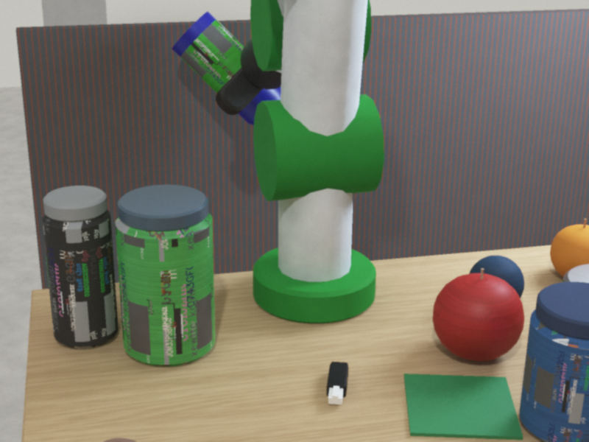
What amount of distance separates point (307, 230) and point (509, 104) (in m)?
0.60

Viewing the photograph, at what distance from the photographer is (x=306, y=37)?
85.3 cm

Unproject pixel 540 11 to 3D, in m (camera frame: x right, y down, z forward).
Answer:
(0.355, -0.302, 1.389)

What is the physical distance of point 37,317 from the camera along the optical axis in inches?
37.70

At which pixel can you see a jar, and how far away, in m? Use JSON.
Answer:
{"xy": [166, 274], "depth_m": 0.831}

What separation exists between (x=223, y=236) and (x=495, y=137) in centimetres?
43.1

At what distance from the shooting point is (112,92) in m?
1.29

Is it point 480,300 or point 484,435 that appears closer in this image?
point 484,435

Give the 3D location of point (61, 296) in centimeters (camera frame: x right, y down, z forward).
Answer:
(-21.2, 6.9, 87.6)

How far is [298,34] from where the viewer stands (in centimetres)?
85.5

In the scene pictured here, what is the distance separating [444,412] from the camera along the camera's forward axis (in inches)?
31.62

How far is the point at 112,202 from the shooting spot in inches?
52.98

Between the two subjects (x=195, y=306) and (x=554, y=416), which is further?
(x=195, y=306)

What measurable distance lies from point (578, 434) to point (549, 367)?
0.193 feet

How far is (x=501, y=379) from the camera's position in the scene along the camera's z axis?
0.85m

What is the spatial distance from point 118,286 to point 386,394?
1.104 ft

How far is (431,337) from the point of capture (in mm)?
927
